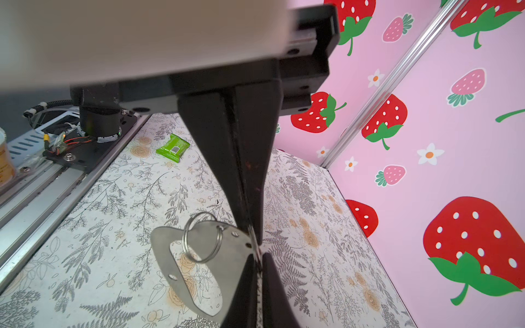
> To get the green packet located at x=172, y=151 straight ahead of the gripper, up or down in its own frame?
Move the gripper down.
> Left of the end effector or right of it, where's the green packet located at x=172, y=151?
Left.
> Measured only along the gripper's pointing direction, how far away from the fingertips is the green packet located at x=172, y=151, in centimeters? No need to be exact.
Looks like 34 cm.
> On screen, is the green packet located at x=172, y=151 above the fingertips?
Yes.
